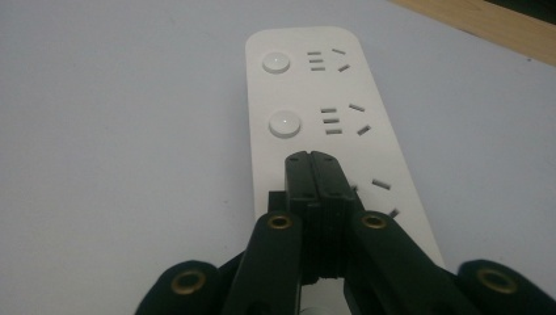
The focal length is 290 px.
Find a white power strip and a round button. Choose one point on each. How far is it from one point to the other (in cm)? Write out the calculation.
White power strip: pixel (317, 112), depth ~ 13.4 cm
Round button: pixel (285, 124), depth ~ 12.8 cm
Offset in the image plane ~ 1.7 cm
Depth offset = 13.4 - 12.8 = 0.6 cm
Total distance = sqrt(offset in the image plane**2 + depth offset**2) = sqrt(1.7**2 + 0.6**2) = 1.8 cm
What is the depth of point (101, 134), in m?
0.165
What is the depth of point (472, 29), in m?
0.250
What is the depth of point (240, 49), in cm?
20.5
